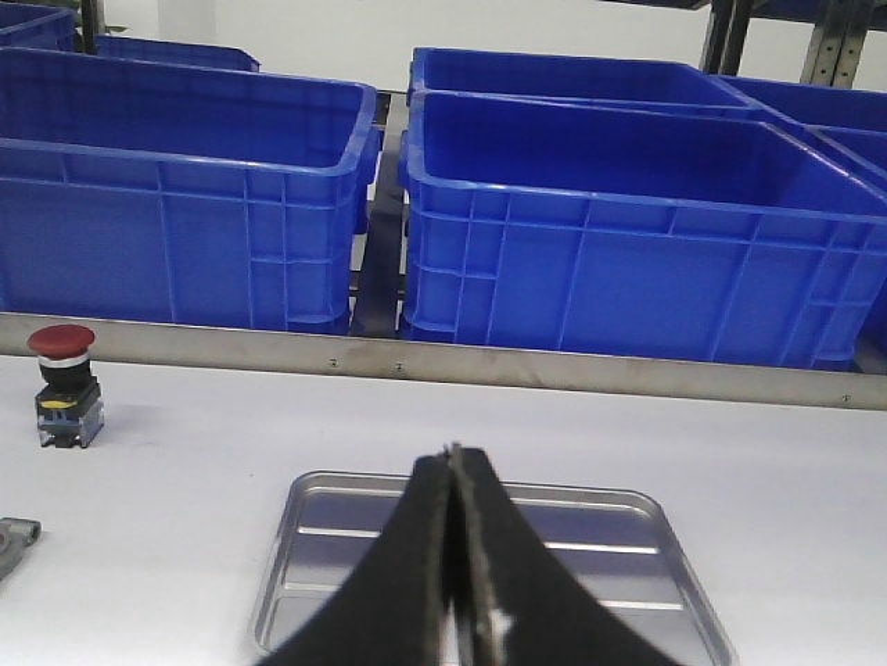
Operator: How far left or right of the fingertips is the tray at (614, 537) in inches? Tell me briefly.
Robot: From here, 4.1 inches to the right.
Operator: What's the along-axis gap between the gripper tips and the tray at (614, 537) in inches? Tell me briefly.
Robot: 10.1 inches along the approach axis.
